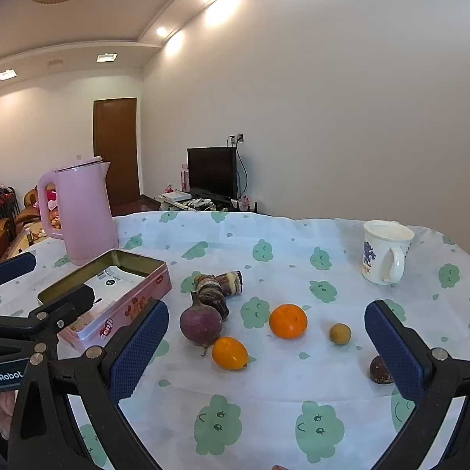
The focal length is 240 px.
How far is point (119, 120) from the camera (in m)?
3.405
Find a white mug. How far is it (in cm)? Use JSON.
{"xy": [386, 239], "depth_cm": 35.6}
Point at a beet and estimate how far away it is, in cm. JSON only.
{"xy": [199, 322], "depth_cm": 24.9}
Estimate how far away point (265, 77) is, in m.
1.575
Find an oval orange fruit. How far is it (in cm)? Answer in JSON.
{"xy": [287, 320], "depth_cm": 27.0}
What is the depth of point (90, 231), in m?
0.416
